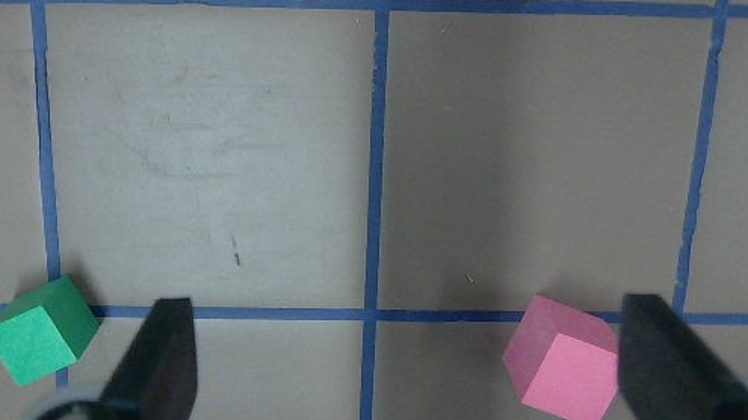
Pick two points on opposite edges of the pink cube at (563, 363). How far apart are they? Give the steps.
Physical size ≈ 7.8 cm
Endpoints: (545, 410), (583, 313)
Apparent size = √((583 - 545)² + (410 - 313)²) = 104 px
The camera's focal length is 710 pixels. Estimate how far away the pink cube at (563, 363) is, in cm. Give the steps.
Distance = focal length × physical size / apparent size = 710 × 7.8 / 104 = 53.2 cm
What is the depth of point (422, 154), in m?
0.517
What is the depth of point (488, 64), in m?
0.503
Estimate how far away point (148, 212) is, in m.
0.524
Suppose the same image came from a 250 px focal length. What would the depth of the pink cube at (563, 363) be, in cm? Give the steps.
Distance = focal length × physical size / apparent size = 250 × 7.8 / 104 = 18.8 cm
